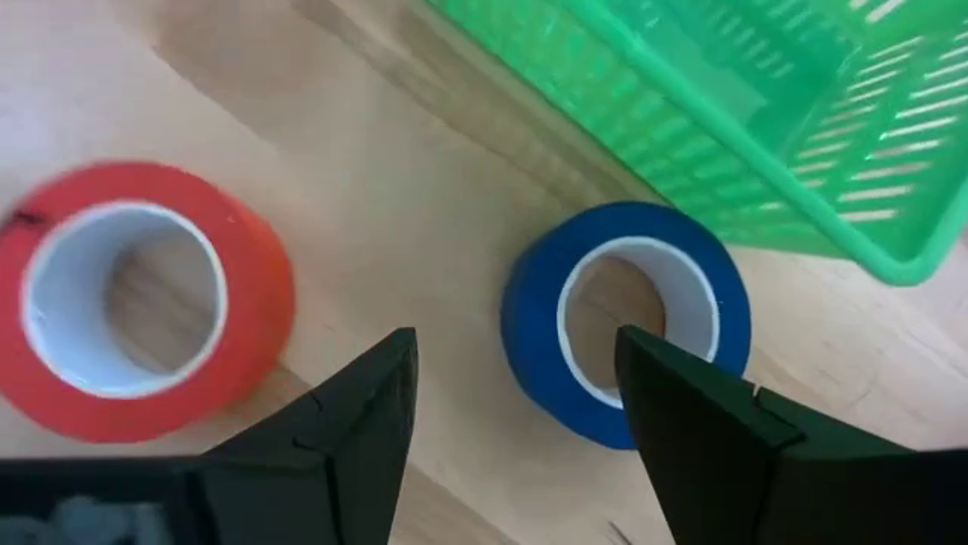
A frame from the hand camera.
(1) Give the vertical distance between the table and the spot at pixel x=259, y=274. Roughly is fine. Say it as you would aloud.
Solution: two centimetres
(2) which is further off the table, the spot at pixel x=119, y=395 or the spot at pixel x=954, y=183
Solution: the spot at pixel x=954, y=183
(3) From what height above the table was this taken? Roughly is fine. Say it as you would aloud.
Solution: fourteen centimetres
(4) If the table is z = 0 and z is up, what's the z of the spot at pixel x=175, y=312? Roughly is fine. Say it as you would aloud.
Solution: zero centimetres
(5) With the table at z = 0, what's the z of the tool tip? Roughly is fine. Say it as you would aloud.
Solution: three centimetres
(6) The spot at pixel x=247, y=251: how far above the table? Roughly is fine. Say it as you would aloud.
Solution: two centimetres
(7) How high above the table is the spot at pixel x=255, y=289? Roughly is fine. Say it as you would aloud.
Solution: two centimetres
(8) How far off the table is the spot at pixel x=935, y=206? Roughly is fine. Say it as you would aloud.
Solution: five centimetres
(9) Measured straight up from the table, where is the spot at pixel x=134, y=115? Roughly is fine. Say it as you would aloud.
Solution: zero centimetres
